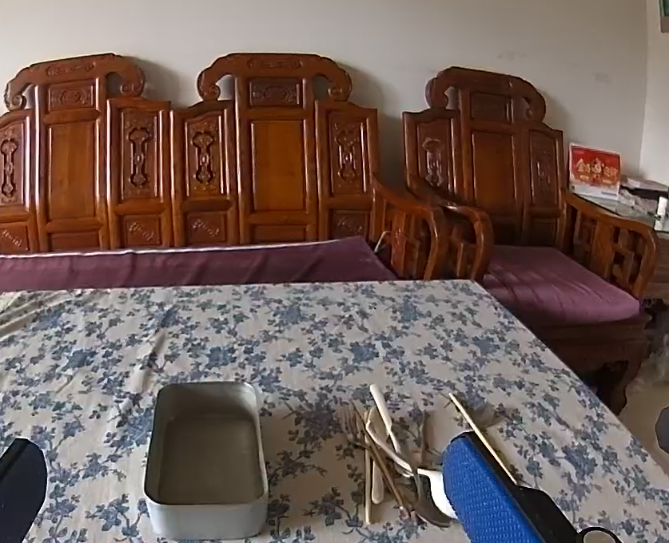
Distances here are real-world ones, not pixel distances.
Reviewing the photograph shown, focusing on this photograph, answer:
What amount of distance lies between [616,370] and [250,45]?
1.632 m

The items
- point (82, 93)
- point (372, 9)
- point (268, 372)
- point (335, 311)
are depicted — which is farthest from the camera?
point (372, 9)

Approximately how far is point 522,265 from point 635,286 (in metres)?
0.416

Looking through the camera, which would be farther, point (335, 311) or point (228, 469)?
point (335, 311)

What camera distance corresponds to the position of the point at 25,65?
4.587 feet

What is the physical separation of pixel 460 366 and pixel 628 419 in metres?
1.147

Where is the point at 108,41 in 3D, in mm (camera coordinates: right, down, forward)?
(-747, -820, 1447)

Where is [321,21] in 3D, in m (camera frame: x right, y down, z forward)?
(-0.013, -0.882, 1.580)

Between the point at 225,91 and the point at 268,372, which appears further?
the point at 225,91

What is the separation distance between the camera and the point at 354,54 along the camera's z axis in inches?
64.55

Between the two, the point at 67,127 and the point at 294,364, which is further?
the point at 67,127

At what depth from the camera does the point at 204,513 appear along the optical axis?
40.5 centimetres

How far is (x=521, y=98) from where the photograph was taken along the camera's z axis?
1.761 meters

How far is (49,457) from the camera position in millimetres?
491

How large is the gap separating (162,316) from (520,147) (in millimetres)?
1508

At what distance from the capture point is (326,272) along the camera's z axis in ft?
4.616

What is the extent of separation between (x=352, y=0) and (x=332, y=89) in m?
0.355

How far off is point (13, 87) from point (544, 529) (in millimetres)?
1871

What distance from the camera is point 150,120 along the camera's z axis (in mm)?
1518

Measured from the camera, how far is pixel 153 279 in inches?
51.30

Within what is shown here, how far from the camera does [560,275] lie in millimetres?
1489

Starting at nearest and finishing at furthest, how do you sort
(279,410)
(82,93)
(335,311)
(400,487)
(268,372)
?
(400,487) → (279,410) → (268,372) → (335,311) → (82,93)

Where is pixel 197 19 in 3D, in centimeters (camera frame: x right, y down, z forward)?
(-43.3, -88.0, 149.3)
